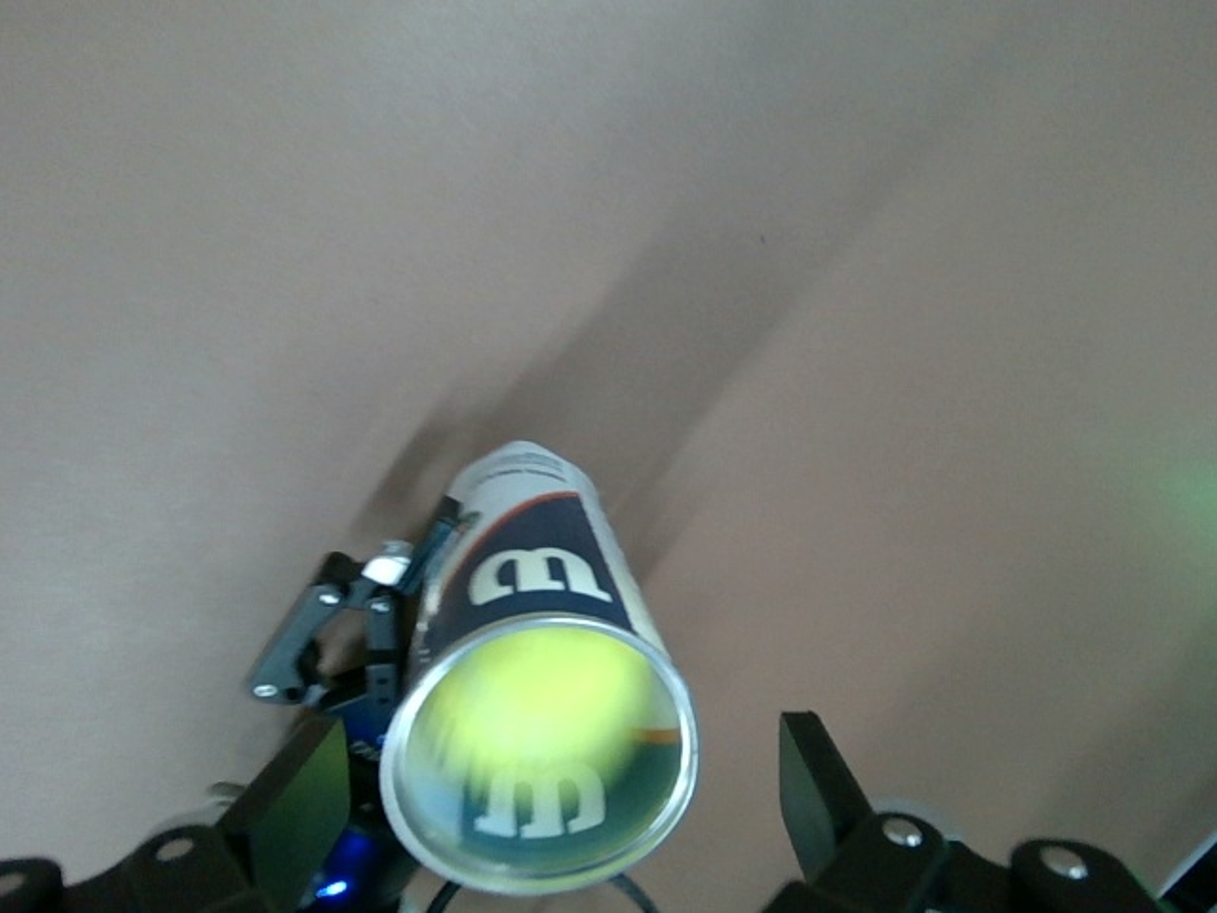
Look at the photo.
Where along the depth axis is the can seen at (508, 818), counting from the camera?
Roughly 18 cm from the viewpoint.
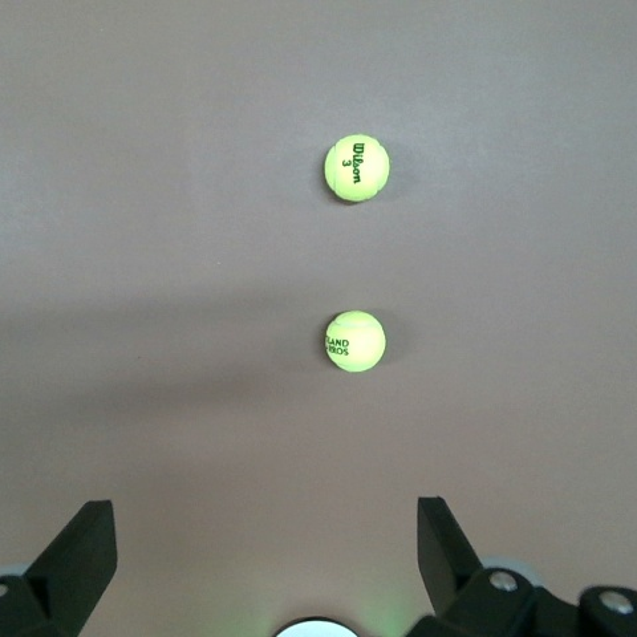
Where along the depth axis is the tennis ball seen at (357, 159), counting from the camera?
Roughly 51 cm from the viewpoint.
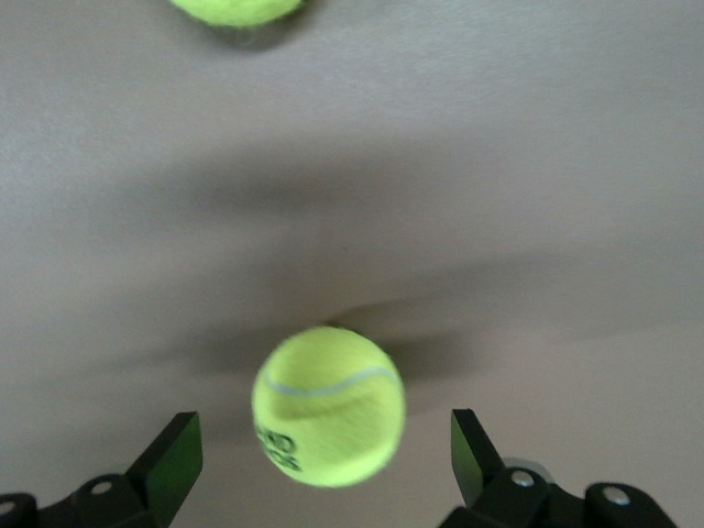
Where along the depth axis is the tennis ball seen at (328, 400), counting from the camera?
Roughly 16 cm from the viewpoint.
